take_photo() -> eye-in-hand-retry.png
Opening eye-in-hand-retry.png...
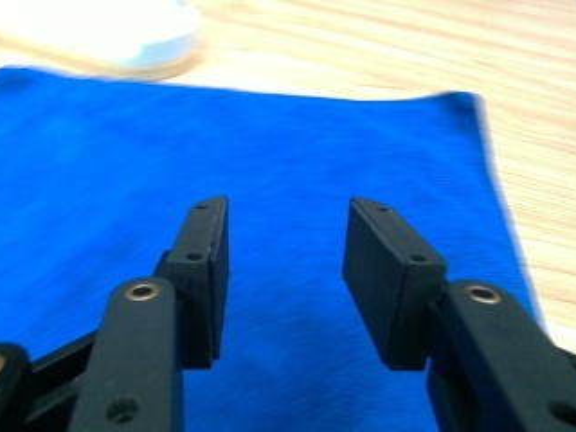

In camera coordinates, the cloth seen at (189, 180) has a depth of 19.6 cm.
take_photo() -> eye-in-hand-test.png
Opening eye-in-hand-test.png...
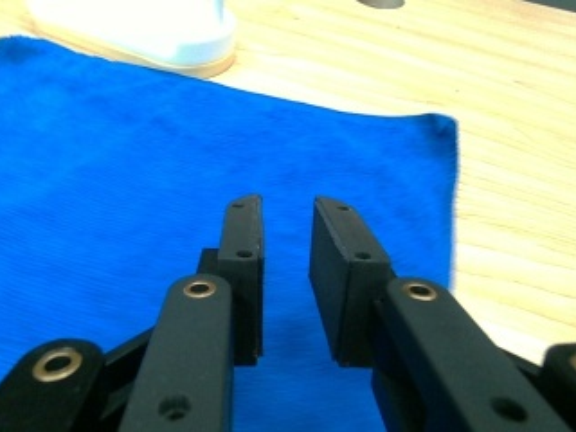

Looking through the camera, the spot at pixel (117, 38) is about 24.7 cm away.
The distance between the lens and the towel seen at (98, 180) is 18.8 cm.
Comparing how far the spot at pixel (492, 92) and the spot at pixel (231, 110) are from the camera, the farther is the spot at pixel (492, 92).
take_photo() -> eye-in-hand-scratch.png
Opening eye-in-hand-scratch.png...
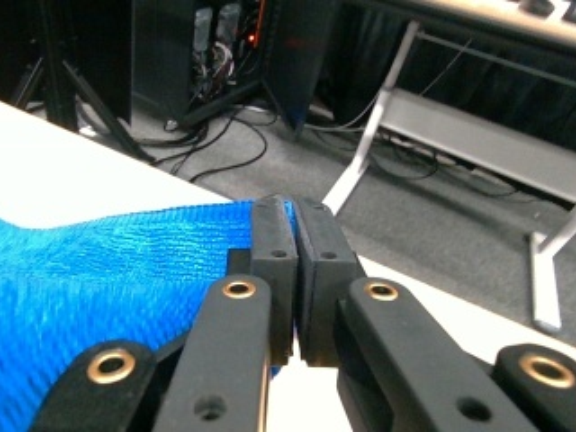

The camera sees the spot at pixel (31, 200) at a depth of 32.4 cm.
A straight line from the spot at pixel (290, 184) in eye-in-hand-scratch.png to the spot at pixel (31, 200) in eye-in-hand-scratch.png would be 120.9 cm long.
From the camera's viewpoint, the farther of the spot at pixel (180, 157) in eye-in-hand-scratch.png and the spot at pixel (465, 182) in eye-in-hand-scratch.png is the spot at pixel (465, 182) in eye-in-hand-scratch.png.
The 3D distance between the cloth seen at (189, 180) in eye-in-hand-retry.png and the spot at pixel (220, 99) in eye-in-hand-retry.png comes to 6.9 cm.
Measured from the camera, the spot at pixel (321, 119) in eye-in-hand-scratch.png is 195.3 cm away.
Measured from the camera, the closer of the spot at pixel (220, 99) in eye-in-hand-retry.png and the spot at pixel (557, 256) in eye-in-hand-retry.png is the spot at pixel (557, 256) in eye-in-hand-retry.png.
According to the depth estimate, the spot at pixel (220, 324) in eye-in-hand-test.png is 6.1 cm from the camera.
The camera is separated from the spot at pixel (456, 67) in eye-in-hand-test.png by 30.1 cm.
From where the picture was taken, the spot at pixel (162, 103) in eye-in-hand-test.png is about 23.1 cm away.
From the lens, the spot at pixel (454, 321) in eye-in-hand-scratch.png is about 32.7 cm away.
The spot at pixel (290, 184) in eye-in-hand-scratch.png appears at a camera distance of 150.6 cm.
